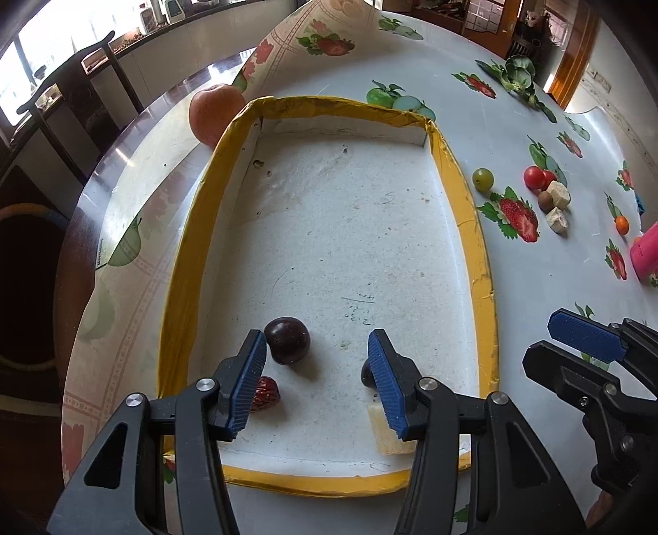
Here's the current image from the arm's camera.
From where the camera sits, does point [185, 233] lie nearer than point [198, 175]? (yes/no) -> yes
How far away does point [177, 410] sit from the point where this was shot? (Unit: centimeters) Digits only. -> 6.1
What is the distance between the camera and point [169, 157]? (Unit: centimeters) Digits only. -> 29.2
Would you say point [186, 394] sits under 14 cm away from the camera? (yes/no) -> yes
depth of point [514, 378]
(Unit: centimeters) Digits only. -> 13.8
